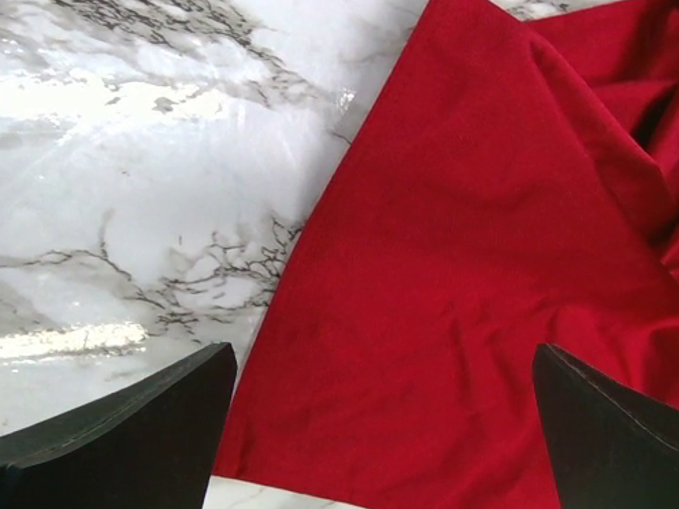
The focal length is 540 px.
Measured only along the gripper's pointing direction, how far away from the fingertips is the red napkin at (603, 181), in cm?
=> Roughly 12.1 cm.
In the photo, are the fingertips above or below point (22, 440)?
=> Above.
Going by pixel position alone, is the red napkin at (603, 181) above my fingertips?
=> Yes.
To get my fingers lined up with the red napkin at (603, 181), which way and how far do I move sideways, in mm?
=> Right by 100 mm.
